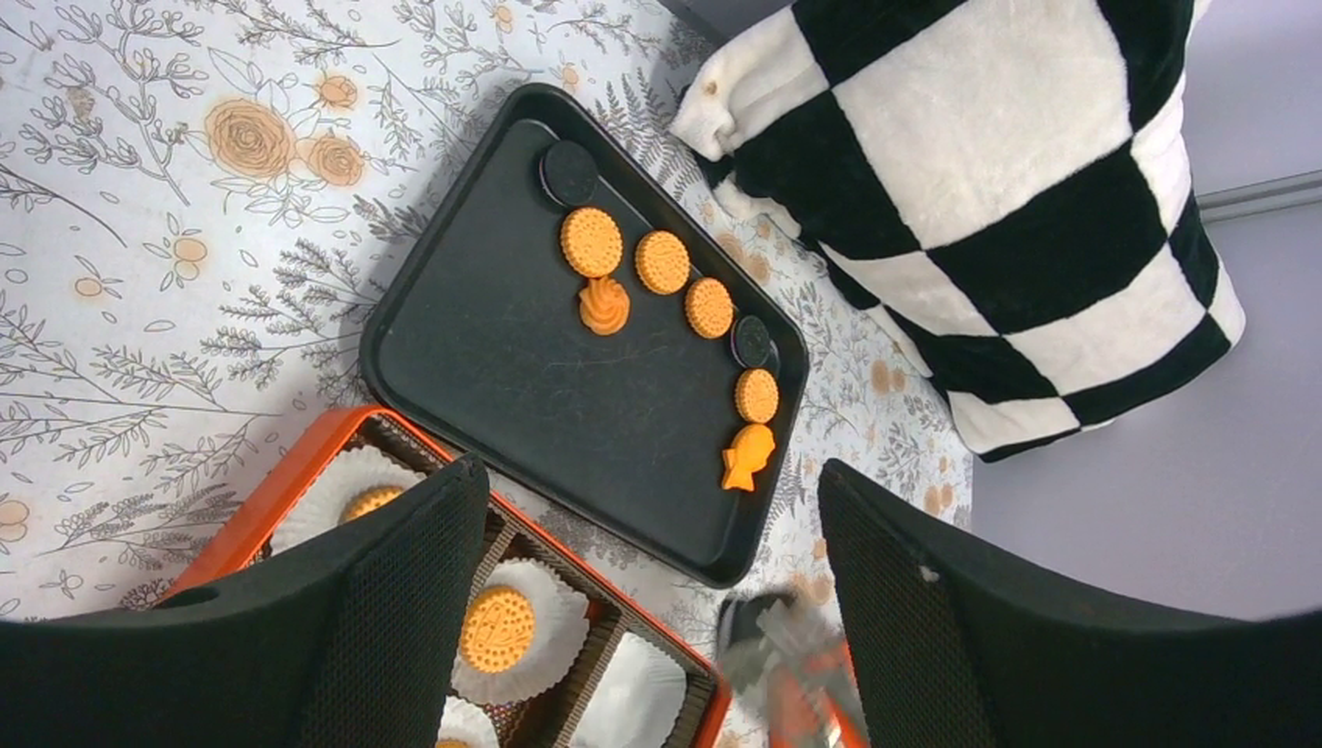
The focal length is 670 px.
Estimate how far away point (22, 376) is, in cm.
27.4
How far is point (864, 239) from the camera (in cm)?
54.2
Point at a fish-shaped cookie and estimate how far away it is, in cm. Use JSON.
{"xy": [750, 457], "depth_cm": 55.3}
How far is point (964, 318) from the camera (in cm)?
60.8
